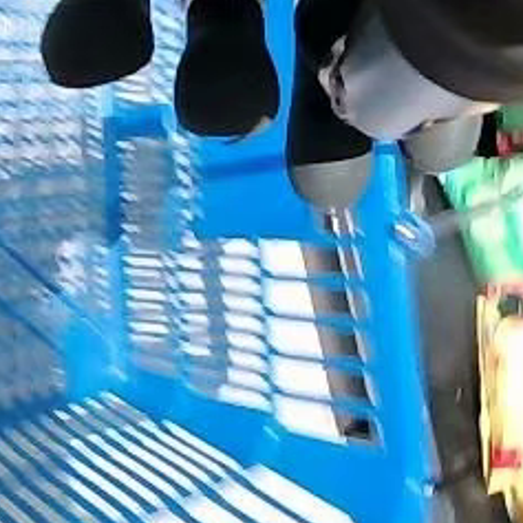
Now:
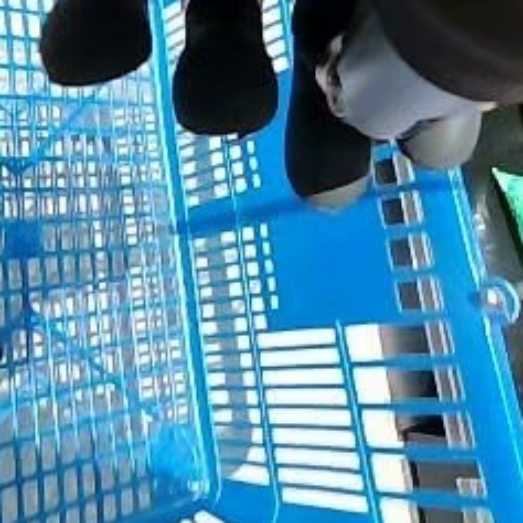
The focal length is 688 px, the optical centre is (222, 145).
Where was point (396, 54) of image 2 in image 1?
on the gripper
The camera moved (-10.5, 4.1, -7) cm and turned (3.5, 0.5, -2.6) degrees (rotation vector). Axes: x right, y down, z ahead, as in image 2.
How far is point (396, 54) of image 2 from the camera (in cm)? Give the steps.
Match in image 1: it moves with the camera, so can't triangulate
Estimated depth ~ 9.0 cm
